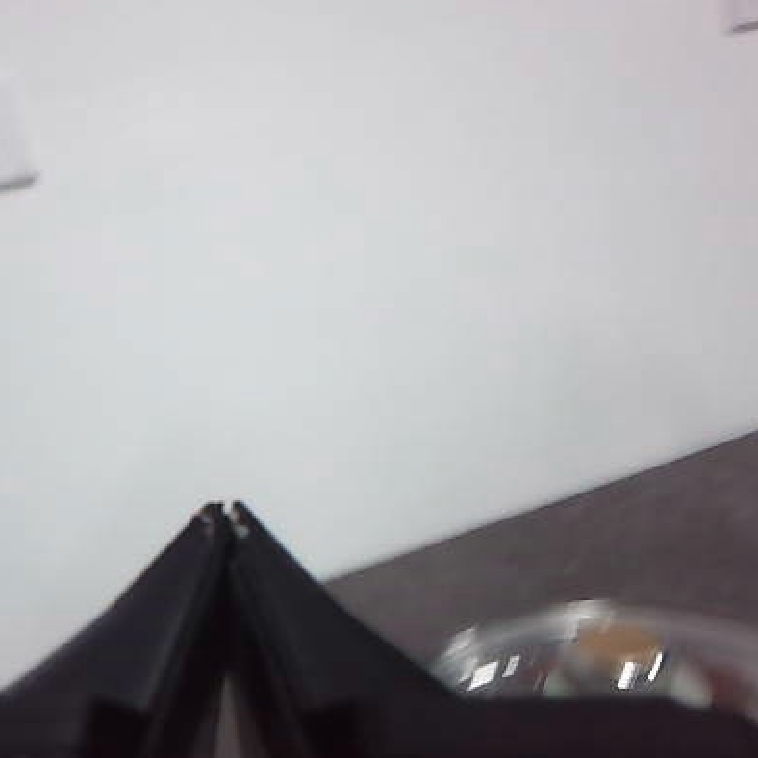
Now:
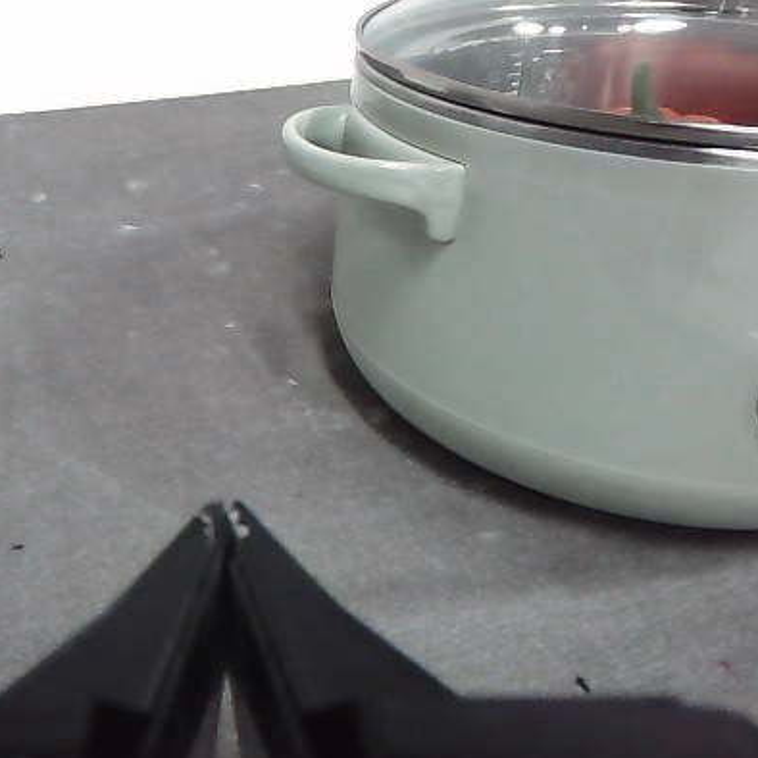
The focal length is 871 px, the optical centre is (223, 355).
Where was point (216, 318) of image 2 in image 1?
out of view
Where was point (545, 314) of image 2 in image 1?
out of view
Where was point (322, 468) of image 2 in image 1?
out of view
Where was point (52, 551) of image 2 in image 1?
out of view
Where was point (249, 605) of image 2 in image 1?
on the gripper
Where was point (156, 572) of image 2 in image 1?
on the gripper
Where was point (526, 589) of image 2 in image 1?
out of view
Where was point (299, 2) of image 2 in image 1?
[296, 515]
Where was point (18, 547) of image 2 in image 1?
out of view
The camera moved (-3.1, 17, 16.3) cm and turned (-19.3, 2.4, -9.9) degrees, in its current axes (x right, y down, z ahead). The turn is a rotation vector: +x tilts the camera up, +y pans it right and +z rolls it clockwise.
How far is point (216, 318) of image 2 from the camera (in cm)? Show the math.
Match in image 1: out of view, so can't triangulate
Estimated depth ≈ 42.9 cm
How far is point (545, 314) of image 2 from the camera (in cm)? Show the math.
Match in image 1: out of view, so can't triangulate
Estimated depth ≈ 25.7 cm
